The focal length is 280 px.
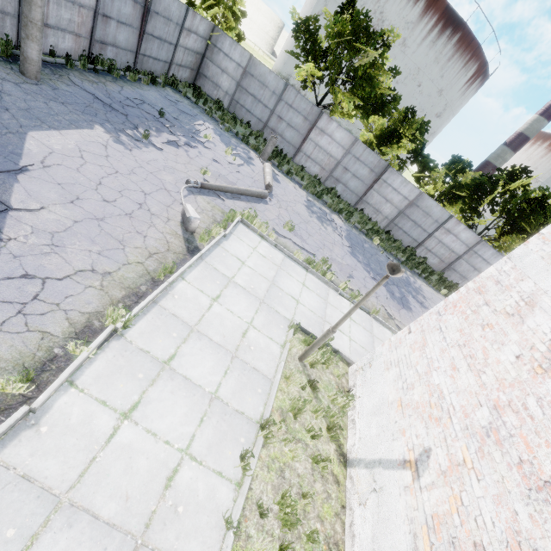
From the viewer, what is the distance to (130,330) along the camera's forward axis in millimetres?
4875

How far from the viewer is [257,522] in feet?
13.1

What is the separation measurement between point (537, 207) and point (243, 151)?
20379 mm

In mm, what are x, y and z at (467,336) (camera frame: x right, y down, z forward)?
(3386, 1068, 4848)

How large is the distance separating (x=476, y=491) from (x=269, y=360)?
12.8 feet

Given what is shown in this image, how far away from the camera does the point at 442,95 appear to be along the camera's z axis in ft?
228

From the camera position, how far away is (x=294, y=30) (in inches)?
695

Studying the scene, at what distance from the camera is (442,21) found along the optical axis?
59.1 meters

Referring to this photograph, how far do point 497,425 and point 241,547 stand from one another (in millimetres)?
3749

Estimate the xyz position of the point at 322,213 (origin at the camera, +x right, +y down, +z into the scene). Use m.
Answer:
(2.69, -3.58, 15.81)

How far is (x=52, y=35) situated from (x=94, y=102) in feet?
10.2

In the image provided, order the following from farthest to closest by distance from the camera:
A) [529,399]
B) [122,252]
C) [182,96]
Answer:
[182,96] > [122,252] > [529,399]

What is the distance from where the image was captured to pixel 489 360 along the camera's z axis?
4.24m

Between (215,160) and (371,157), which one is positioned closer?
(215,160)

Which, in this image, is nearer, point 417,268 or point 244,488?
point 244,488

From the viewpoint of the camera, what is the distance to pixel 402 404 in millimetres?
5172

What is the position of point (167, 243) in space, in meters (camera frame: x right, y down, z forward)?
(-2.72, -0.81, 6.93)

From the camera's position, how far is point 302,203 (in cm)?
1500

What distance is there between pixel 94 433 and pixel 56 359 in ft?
3.97

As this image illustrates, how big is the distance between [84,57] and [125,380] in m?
13.4

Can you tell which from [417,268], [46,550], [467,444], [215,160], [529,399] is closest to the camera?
[46,550]

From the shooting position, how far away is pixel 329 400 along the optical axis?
633cm

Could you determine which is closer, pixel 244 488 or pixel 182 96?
pixel 244 488
